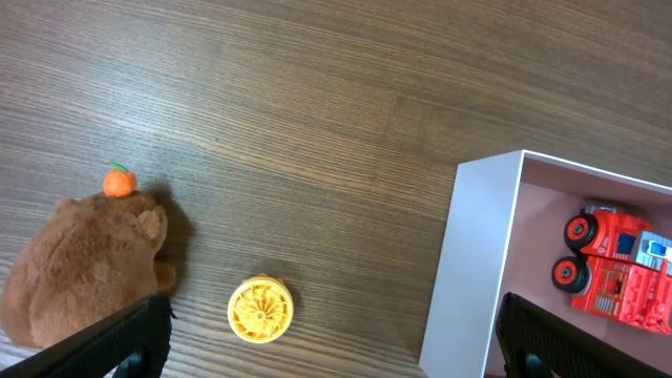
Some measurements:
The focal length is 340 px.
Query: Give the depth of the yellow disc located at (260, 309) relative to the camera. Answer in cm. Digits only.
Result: 27
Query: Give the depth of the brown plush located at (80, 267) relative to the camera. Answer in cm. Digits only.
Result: 20
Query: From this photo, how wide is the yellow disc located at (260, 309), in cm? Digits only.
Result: 5
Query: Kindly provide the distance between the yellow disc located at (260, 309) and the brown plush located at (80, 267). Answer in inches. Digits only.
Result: 5
